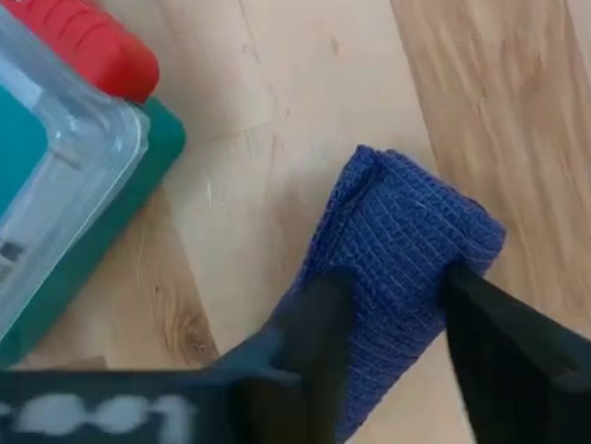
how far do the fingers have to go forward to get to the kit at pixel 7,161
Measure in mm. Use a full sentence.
Along where the gripper points, the separation between its tips and the kit at pixel 7,161 is 8 millimeters.

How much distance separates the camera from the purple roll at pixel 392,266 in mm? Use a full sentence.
The range from the camera to the purple roll at pixel 392,266 is 112 millimeters.

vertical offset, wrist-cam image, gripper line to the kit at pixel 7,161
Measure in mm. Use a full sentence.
Seen from the wrist camera, the kit at pixel 7,161 sits off the gripper axis vertically, at 29 millimeters up.

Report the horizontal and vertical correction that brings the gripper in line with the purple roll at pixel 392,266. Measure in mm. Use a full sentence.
The in-plane displacement between the gripper axis and the purple roll at pixel 392,266 amounts to 2 millimeters left and 3 millimeters up.

